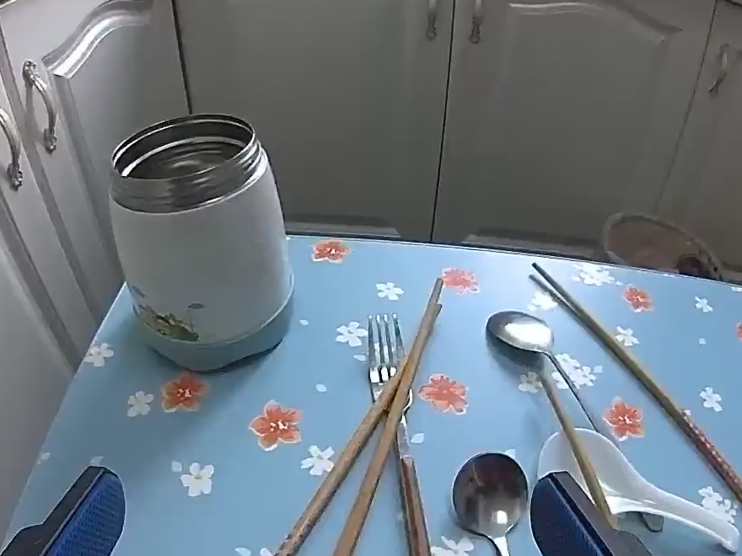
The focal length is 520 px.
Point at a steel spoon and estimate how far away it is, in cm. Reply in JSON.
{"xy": [490, 494], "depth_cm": 23.7}
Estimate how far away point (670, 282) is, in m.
0.369
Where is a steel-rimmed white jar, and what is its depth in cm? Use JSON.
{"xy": [195, 209], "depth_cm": 24.1}
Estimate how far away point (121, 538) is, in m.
0.243
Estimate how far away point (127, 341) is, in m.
0.337
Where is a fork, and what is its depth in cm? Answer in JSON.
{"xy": [386, 339], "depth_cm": 33.1}
